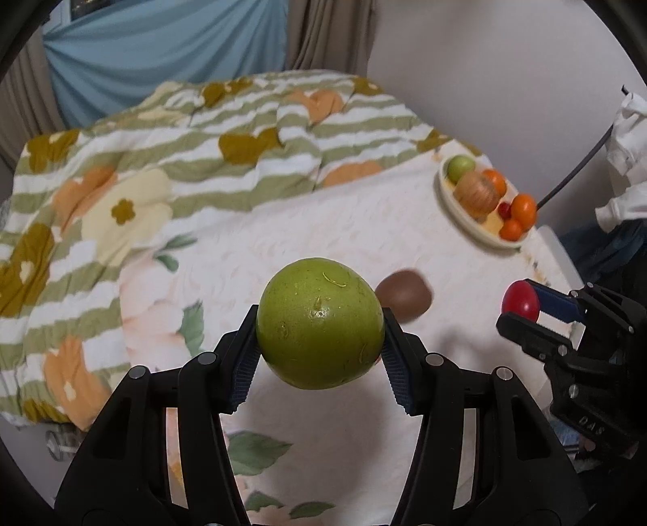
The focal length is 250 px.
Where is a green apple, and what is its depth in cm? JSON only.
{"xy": [320, 324], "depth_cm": 8.1}
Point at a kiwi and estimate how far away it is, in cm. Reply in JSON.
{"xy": [404, 297], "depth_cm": 22.7}
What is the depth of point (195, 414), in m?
0.047
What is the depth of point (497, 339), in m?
0.245
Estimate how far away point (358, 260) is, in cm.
28.4
